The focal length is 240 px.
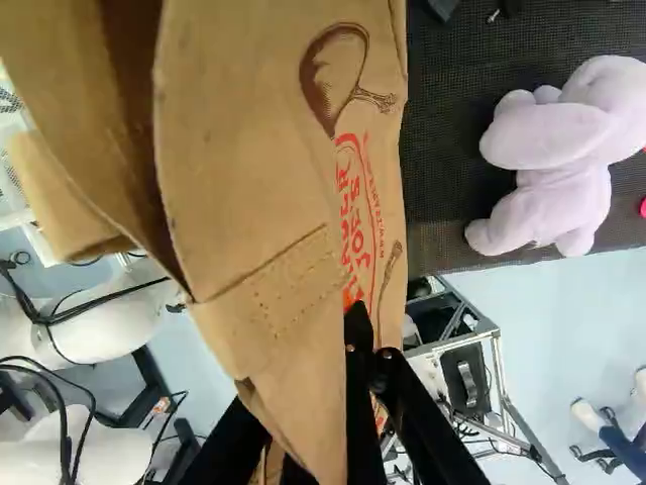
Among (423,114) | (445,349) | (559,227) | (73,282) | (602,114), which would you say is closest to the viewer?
(602,114)

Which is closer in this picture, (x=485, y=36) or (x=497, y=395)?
(x=485, y=36)

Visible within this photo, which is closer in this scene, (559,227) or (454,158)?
(559,227)

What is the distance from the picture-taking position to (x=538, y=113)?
0.299 meters

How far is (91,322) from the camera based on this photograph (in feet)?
1.120

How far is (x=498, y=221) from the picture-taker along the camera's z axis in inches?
16.21

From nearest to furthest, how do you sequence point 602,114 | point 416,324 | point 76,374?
point 602,114 → point 416,324 → point 76,374

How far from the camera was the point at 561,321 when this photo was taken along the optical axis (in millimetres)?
1304

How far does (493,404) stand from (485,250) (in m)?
0.668

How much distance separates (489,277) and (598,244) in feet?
2.517

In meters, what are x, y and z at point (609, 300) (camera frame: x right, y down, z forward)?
(1.494, 0.262, 1.269)

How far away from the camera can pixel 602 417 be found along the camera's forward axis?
4.781 feet

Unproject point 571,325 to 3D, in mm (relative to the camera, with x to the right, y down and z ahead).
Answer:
(1321, 408, 1313)

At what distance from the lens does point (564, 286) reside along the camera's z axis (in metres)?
1.236

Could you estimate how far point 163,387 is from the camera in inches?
54.96

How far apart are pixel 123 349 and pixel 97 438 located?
0.388 ft

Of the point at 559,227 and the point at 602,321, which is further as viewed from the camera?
the point at 602,321

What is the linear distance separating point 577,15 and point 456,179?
313 millimetres

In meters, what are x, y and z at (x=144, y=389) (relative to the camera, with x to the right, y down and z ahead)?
(-1.063, 0.774, 1.338)

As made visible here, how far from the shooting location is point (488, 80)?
40.0 cm

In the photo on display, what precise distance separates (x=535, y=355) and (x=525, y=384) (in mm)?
218

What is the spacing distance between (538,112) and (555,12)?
243 mm

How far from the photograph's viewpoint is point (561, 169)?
329 millimetres
